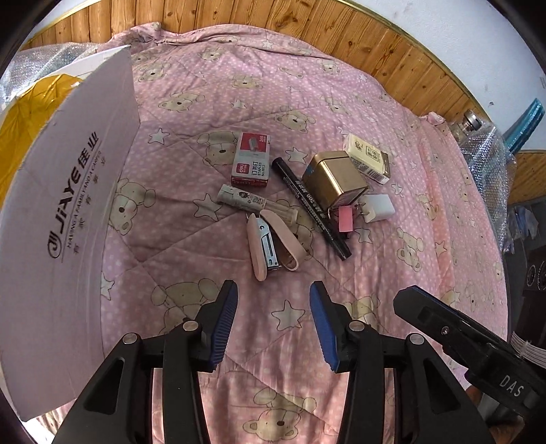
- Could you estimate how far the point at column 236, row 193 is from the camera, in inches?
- I'd say 7.9 inches.
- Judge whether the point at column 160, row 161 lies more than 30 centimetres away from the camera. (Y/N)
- N.
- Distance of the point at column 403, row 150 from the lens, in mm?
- About 355 millimetres.
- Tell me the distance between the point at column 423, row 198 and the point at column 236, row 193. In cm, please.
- Looks like 33.2 centimetres.
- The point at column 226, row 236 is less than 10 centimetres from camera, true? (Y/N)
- N.
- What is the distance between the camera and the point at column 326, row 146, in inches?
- Around 11.0 inches.
